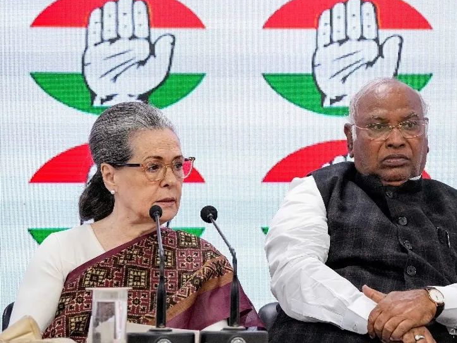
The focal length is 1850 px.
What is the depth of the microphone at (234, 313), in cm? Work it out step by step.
Opposite edges: (209, 205), (239, 326)
Real size parallel to the image plane ≈ 28.9 cm
Size in pixels = √((239 - 209)² + (326 - 205)²) = 125 px
Depth = focal length · real size / size in pixels = 1850 · 28.9 / 125 = 427.7 cm
